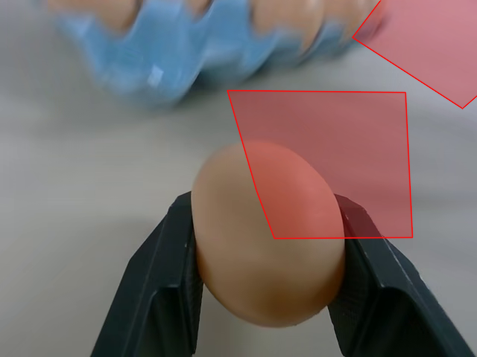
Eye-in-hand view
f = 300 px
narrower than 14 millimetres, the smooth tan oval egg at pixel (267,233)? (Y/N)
N
